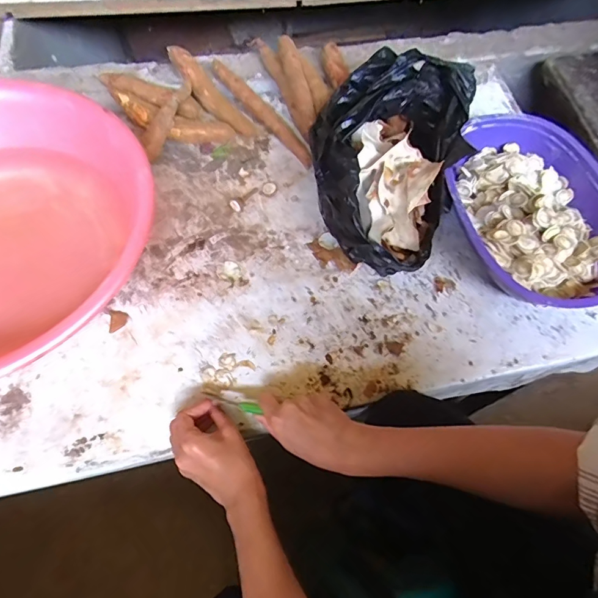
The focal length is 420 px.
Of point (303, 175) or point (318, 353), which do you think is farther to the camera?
point (303, 175)

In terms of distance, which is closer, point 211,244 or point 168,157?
point 211,244

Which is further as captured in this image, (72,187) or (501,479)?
(72,187)

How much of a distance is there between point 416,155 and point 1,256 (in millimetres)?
586

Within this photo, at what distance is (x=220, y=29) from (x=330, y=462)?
150.4 cm

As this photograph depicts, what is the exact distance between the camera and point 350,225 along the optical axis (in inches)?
20.25

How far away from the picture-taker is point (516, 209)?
56.2cm

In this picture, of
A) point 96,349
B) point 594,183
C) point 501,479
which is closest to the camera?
point 501,479

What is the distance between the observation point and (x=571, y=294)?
0.536 meters

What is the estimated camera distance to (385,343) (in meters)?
0.538

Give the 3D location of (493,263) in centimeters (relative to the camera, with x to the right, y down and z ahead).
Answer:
(23.7, -4.3, 51.7)

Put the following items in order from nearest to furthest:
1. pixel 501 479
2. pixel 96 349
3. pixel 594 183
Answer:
pixel 501 479, pixel 96 349, pixel 594 183

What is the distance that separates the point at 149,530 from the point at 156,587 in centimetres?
12.2

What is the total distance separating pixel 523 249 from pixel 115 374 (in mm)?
526

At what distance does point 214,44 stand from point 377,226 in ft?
4.204

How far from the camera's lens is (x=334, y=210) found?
533mm

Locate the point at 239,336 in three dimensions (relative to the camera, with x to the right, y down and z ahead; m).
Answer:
(-0.076, 0.047, 0.533)

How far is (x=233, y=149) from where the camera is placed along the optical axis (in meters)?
0.674

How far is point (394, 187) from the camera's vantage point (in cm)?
55.6

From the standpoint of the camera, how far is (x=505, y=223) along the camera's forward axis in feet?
1.822

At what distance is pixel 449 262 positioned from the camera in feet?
1.943

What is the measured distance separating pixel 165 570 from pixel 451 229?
976 millimetres

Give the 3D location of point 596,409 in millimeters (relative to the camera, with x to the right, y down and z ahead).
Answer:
(769, 286, 1093)
